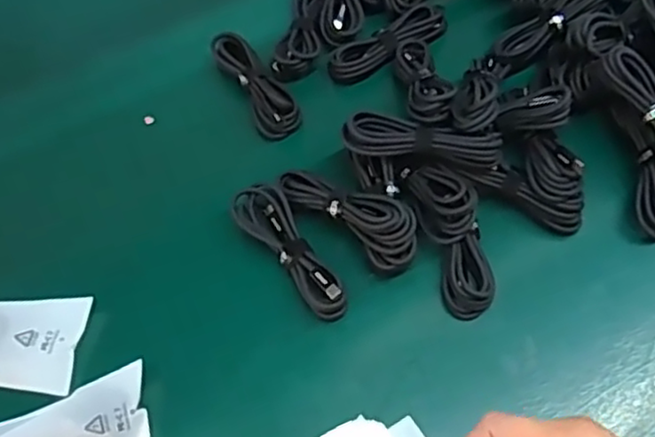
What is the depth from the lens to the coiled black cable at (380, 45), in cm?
56.0
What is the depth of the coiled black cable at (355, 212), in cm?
45.8
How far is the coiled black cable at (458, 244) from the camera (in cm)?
45.1
